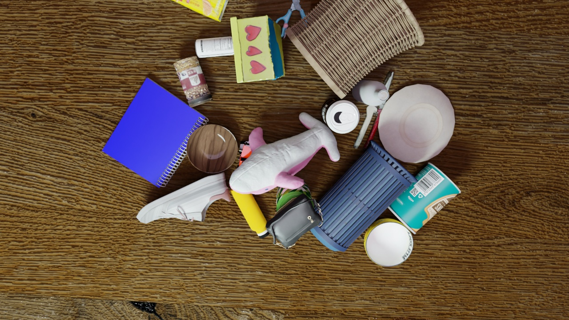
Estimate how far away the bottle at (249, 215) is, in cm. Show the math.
Opposite edges: (237, 192), (262, 238)
Physical span ~ 12.9 cm
Apparent span = sqrt((262 - 237)**2 + (238 - 192)**2) = 52 px
Focal length ~ 410 px
Distance = focal length * physical span / apparent span = 410 * 12.9 / 52 = 101.7 cm
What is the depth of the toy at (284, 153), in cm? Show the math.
Opposite edges: (229, 180), (337, 143)
Physical span ~ 26.3 cm
Apparent span = sqrt((337 - 229)**2 + (180 - 143)**2) = 114 px
Distance = focal length * physical span / apparent span = 410 * 26.3 / 114 = 94.6 cm
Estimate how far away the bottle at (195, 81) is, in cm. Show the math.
Opposite edges: (184, 58), (201, 104)
Physical span ~ 11.1 cm
Apparent span = sqrt((201 - 184)**2 + (104 - 58)**2) = 49 px
Distance = focal length * physical span / apparent span = 410 * 11.1 / 49 = 92.9 cm
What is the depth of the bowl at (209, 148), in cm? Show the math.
Opposite edges: (186, 148), (238, 148)
Physical span ~ 12.2 cm
Apparent span = 238 - 186 = 52 px
Distance = focal length * physical span / apparent span = 410 * 12.2 / 52 = 96.2 cm
